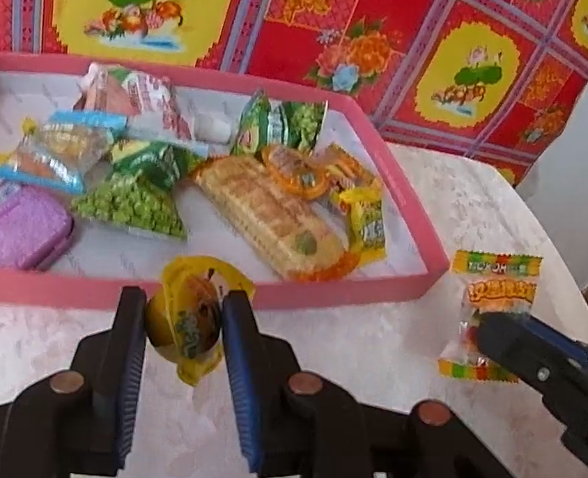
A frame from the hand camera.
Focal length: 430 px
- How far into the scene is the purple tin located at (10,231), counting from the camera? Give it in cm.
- Roughly 15.8 centimetres from the viewpoint.
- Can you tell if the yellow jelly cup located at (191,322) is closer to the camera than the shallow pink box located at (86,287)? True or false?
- true
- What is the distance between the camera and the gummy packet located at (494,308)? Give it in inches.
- It's roughly 6.9 inches from the lens.
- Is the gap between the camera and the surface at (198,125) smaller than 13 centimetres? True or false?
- false
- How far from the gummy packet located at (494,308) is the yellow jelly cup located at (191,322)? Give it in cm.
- It's about 13.7 centimetres.
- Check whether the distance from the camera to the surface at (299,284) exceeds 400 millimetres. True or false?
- false
